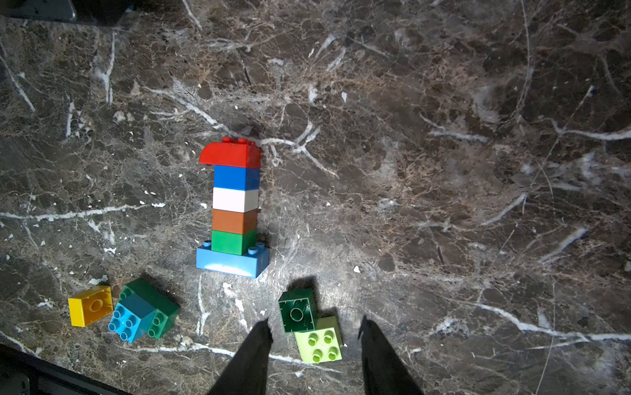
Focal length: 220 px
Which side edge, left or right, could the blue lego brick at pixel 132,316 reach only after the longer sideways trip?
Right.
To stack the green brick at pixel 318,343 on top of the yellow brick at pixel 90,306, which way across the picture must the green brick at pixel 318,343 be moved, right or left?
Left.
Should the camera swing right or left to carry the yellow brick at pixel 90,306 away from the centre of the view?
Right.
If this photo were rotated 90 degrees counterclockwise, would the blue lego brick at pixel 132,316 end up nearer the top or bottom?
Bottom.
